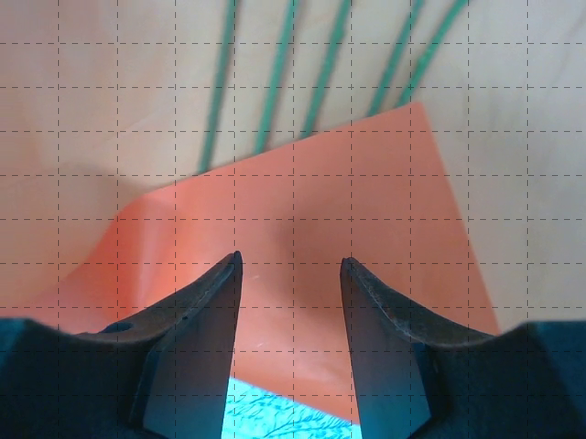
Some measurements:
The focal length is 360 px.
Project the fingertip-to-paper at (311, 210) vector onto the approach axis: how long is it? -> 4.3 cm
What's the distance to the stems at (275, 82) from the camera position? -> 18.4 cm
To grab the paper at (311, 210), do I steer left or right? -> right
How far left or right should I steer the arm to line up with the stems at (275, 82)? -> 0.9 cm to the left
